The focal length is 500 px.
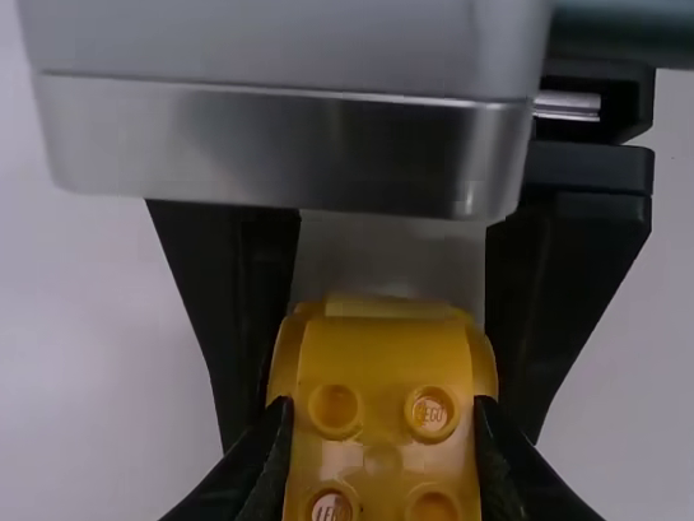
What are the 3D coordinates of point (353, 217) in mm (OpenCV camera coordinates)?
(2, -15, 174)

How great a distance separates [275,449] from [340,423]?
0.01 m

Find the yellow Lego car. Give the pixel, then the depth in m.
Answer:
(385, 435), 0.087 m

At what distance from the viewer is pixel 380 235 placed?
17.1 cm

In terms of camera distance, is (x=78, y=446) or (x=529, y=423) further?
(x=78, y=446)

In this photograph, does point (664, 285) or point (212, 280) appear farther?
point (664, 285)

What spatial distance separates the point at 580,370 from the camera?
0.15 metres

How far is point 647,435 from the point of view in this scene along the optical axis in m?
0.14

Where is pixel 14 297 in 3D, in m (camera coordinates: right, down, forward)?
(-0.101, 0.011, 0.156)

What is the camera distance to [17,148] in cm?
18.1

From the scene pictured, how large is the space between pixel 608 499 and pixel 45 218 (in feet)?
0.64

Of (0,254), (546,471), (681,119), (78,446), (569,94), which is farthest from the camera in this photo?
(681,119)

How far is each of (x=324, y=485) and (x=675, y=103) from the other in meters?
0.22

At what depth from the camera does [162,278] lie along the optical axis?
161 millimetres

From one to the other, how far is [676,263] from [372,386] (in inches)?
5.59

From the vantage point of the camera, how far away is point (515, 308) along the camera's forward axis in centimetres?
9.8

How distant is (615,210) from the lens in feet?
0.27

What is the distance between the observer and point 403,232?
17.2cm
